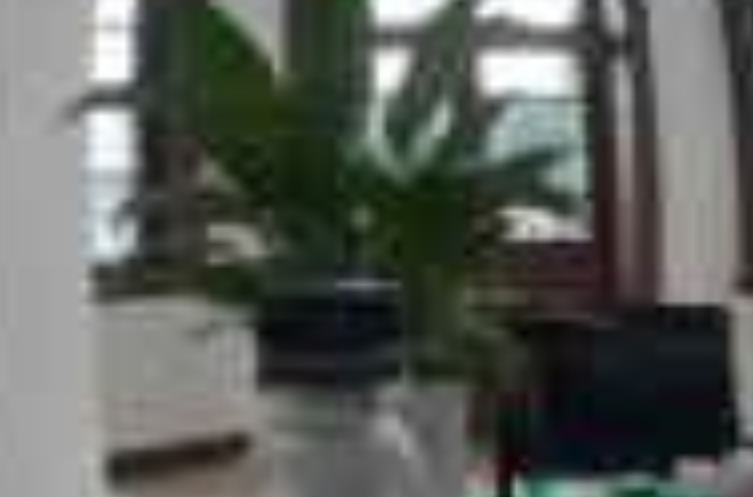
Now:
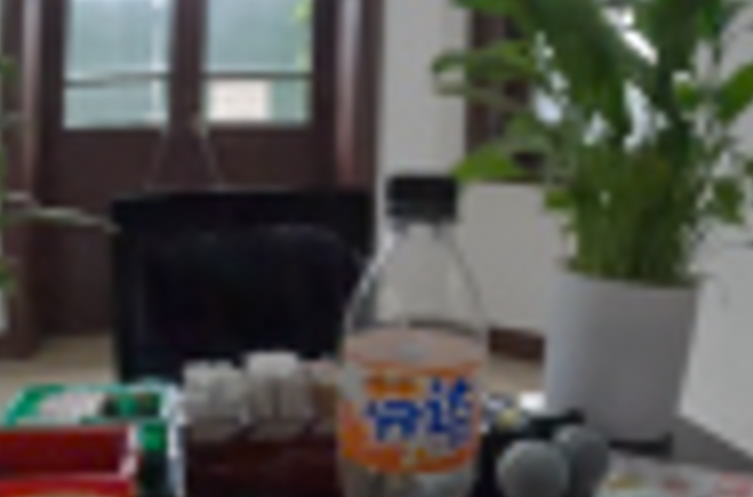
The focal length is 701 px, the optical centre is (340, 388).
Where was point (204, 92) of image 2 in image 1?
hidden
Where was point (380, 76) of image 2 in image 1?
[658, 192]
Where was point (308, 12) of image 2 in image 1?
[581, 127]
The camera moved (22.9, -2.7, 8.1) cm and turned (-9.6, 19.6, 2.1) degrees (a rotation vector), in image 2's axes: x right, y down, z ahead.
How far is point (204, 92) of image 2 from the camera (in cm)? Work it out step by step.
In image 1: hidden, so can't triangulate
Estimated depth ~ 340.6 cm
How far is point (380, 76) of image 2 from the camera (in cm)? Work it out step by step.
In image 1: (658, 192)
Lens distortion: too large to triangulate
Estimated depth ~ 316.5 cm
